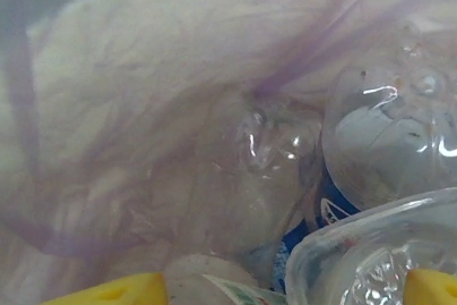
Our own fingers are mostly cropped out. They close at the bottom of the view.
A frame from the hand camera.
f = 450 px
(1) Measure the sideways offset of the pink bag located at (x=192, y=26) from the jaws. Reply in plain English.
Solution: The side-to-side move that centers the gripper on the pink bag located at (x=192, y=26) is 3.2 centimetres to the left.
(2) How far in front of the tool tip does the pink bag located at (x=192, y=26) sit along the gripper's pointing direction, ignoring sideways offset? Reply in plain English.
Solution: Ignoring sideways offset, the pink bag located at (x=192, y=26) is ahead of the fingertips along the gripper's axis by 8.5 centimetres.
